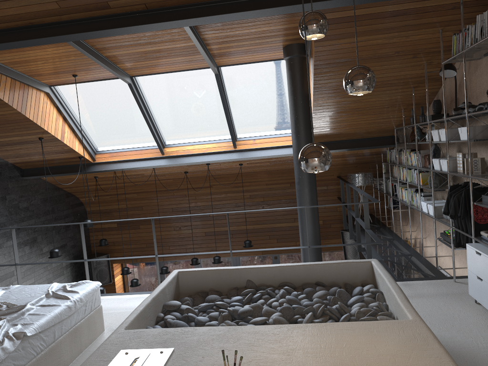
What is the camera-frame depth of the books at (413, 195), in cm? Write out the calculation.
Edges: (413, 187), (413, 205)
Actual size across the view ≈ 26.1 cm
Apparent size = 205 − 187 = 18 px
Focal length ≈ 420 px
Distance = focal length × actual size ÷ apparent size = 420 × 26.1 ÷ 18 = 609.0 cm
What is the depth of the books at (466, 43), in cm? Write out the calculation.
Edges: (460, 31), (460, 52)
Actual size across the view ≈ 20.4 cm
Apparent size = 52 − 31 = 21 px
Distance = focal length × actual size ÷ apparent size = 420 × 20.4 ÷ 21 = 408.0 cm
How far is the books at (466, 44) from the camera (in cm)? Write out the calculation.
Edges: (460, 35), (460, 52)
Actual size across the view ≈ 16.3 cm
Apparent size = 52 − 35 = 17 px
Distance = focal length × actual size ÷ apparent size = 420 × 16.3 ÷ 17 = 402.7 cm
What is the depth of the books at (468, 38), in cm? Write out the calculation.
Edges: (468, 25), (468, 47)
Actual size across the view ≈ 21.2 cm
Apparent size = 47 − 25 = 22 px
Distance = focal length × actual size ÷ apparent size = 420 × 21.2 ÷ 22 = 404.7 cm
